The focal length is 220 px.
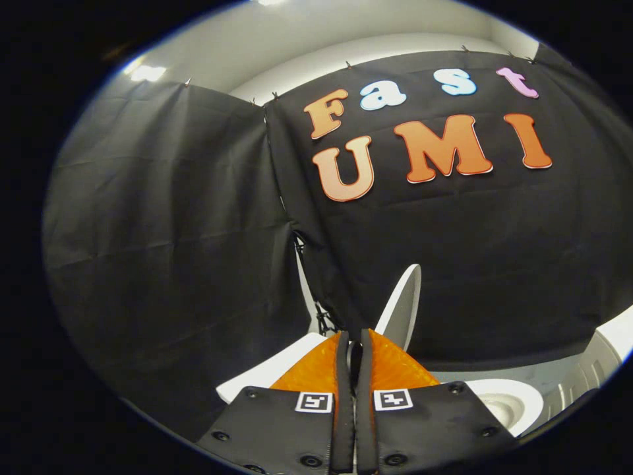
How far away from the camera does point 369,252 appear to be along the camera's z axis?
1.079 m

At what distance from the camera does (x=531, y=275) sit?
57.9 cm

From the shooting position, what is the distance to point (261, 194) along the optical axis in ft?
3.904

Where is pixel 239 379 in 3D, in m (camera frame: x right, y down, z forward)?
(-0.193, 0.354, 0.363)

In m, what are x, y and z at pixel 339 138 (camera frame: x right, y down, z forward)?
(0.099, -0.607, 1.039)

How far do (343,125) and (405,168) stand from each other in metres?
0.451

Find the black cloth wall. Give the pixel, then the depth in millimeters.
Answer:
[177,230], 773 millimeters

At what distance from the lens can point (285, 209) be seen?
51.61 inches

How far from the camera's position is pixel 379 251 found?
3.405 ft

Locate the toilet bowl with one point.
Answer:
(506, 402)

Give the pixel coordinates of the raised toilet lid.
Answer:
[401, 307]

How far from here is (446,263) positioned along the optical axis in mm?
835

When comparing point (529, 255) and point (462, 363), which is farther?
point (462, 363)

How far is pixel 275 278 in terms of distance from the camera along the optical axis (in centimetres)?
113.2

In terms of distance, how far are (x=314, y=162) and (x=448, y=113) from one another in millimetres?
775

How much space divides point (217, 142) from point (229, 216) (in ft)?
1.599

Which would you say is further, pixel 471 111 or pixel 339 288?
pixel 339 288

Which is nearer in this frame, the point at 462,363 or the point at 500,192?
the point at 500,192

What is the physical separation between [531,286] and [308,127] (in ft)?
5.063

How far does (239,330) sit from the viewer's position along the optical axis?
874 mm
